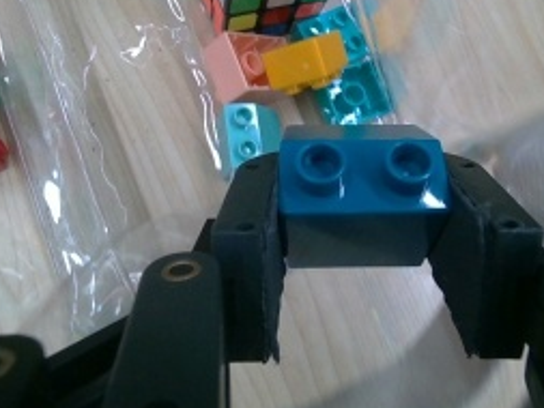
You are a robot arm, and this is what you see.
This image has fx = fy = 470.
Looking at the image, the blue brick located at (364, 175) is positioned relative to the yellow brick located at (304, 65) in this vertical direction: down.
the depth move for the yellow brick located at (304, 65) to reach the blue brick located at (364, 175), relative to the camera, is closer
